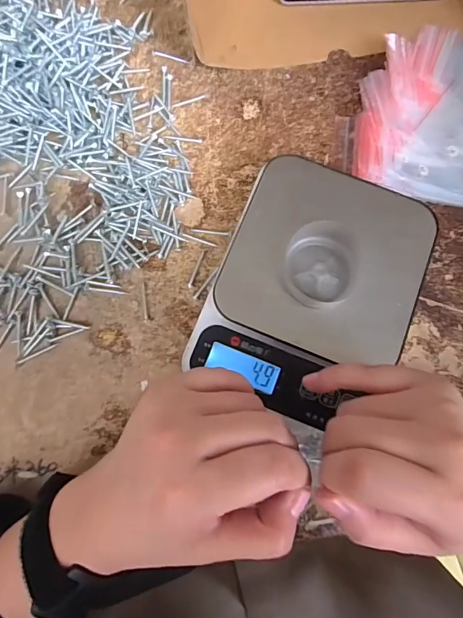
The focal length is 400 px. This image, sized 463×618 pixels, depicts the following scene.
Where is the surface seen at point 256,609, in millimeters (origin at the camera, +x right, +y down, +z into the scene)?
(18, 213, 305)

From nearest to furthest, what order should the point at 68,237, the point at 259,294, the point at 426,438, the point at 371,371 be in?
1. the point at 426,438
2. the point at 371,371
3. the point at 259,294
4. the point at 68,237

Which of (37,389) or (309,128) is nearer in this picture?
(37,389)

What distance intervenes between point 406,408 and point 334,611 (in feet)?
0.603

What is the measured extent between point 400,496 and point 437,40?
1.272ft

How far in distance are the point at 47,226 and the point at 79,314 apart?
79 mm

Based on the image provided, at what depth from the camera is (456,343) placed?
0.320 metres

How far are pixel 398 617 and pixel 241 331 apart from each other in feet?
0.727

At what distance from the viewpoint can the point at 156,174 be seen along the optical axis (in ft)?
1.059

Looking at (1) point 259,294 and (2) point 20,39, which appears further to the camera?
(2) point 20,39

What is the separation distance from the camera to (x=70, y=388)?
0.310m

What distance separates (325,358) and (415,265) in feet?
0.307

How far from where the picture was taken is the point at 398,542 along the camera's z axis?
7.34 inches

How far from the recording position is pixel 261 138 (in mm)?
341

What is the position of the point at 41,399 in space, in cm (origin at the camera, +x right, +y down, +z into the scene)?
(-14.2, 6.5, 30.8)

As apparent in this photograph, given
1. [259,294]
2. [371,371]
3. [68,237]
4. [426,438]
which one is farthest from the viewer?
[68,237]

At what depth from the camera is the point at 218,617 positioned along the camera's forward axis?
293mm

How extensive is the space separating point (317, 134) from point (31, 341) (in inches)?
11.51

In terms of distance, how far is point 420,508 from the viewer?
162 millimetres

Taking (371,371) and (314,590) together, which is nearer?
(371,371)

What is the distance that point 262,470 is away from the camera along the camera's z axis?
0.560ft

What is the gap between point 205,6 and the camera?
13.63 inches

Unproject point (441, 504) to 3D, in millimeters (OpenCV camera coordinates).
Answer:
(82, 75, 162)
